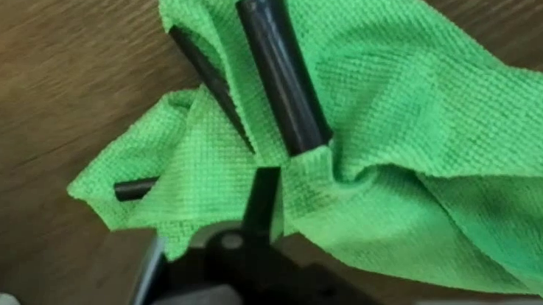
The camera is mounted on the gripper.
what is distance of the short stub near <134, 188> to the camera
approximately 21.2cm
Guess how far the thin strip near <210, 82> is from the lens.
approximately 18.5cm
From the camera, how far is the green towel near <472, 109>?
approximately 16.8cm
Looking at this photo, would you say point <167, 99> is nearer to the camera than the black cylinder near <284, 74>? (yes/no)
no
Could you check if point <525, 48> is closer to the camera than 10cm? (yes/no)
no
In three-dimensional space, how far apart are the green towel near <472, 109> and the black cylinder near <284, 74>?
approximately 6.2cm
